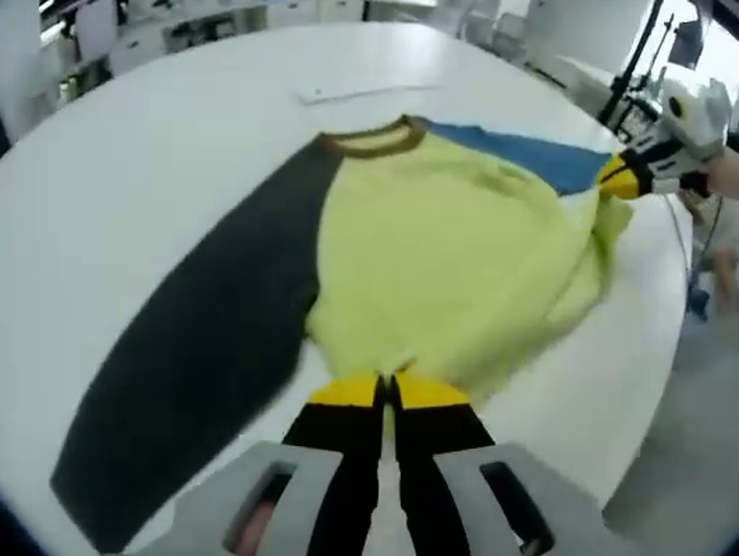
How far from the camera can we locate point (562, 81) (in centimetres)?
304.0

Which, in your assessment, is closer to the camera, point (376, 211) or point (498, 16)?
point (376, 211)

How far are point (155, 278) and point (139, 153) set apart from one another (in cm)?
22.4

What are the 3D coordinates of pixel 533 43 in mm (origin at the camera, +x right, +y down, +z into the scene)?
(2582, -3636, 3010)

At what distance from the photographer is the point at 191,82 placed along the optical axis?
40.3 cm

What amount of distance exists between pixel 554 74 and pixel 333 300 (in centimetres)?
511.3

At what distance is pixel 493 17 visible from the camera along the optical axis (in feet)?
7.020

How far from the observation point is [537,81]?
62.9 cm

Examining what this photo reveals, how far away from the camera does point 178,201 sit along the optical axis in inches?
9.60

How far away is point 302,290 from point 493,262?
0.159 m

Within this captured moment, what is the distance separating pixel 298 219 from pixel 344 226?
1.58 inches

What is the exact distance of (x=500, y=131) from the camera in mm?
382

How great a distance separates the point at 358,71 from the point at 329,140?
26.7cm

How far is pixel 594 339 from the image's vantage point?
208 mm

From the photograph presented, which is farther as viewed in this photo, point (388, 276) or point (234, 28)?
point (234, 28)

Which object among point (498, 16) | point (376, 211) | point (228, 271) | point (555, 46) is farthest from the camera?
point (555, 46)

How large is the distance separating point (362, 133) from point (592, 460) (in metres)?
0.410

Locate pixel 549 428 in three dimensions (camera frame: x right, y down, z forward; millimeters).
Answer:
(128, 115, 167)

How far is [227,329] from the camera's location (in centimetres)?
18.5

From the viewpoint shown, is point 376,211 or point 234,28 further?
point 234,28

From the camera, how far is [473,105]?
1.391 ft

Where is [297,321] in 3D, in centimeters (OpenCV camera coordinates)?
(-4.8, 2.9, 19.3)

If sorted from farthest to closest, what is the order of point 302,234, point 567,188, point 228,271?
point 567,188
point 302,234
point 228,271
